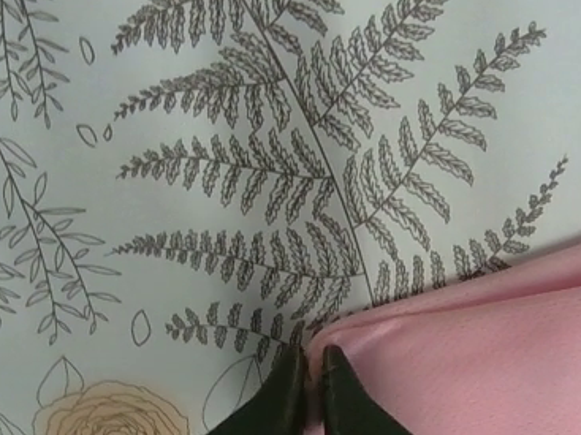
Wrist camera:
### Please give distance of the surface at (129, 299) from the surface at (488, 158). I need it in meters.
Approximately 0.09 meters

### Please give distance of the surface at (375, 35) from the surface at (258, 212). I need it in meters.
Approximately 0.04 meters

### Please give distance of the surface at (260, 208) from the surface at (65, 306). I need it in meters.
Approximately 0.05 meters

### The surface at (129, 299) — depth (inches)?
Approximately 6 inches

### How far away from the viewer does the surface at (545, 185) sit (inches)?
Approximately 5 inches

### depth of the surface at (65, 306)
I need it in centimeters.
Approximately 15 centimeters

